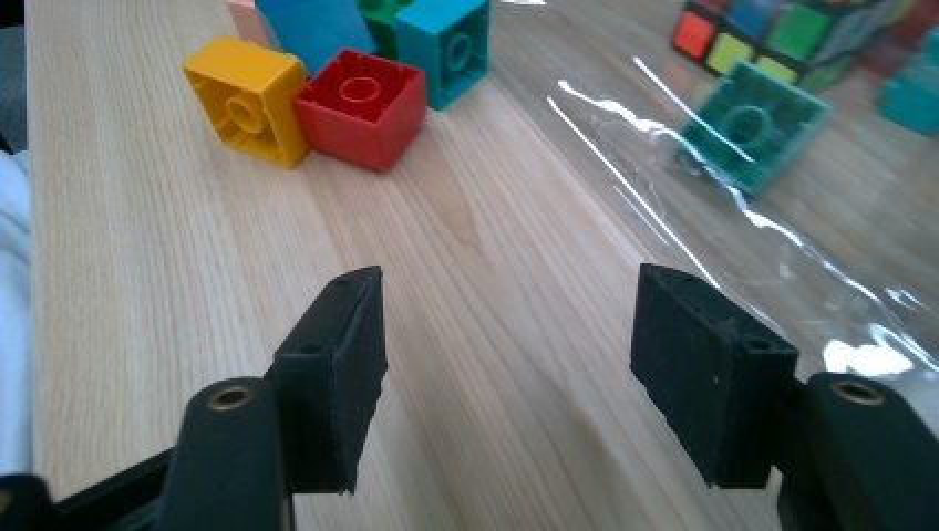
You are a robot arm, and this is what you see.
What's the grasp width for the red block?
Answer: 0.04 meters.
